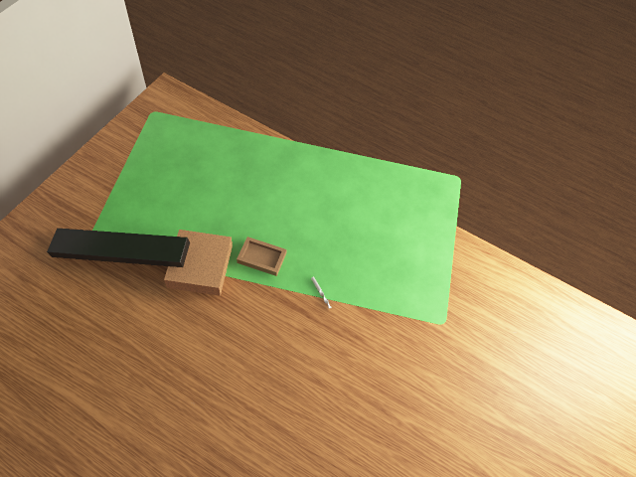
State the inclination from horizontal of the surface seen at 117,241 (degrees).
about 9 degrees
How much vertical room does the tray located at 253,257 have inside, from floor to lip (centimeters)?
about 0.8 centimetres
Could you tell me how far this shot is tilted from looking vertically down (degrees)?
about 31 degrees
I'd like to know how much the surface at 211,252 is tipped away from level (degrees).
about 0 degrees
